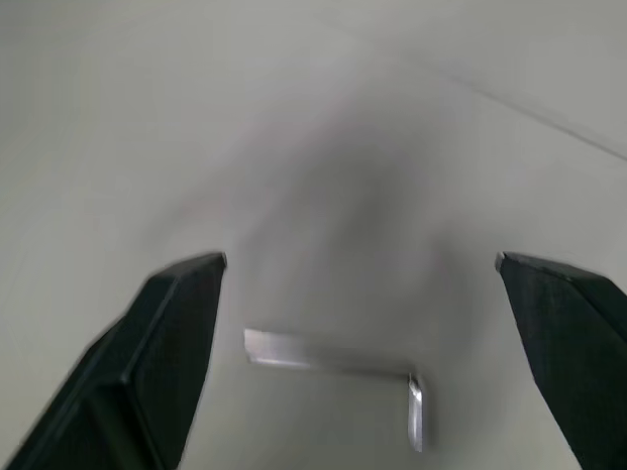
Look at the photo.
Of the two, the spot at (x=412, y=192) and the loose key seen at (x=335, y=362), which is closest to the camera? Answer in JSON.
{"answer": "loose key seen at (x=335, y=362)"}
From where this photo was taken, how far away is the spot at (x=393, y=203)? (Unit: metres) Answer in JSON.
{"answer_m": 0.163}
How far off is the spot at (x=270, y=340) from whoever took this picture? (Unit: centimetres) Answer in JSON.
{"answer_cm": 13.7}
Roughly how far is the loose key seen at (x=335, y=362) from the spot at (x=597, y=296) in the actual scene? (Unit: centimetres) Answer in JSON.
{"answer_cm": 8.5}
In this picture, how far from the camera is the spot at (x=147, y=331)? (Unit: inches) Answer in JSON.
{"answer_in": 2.4}
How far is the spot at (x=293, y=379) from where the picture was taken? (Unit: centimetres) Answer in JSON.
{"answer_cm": 13.1}
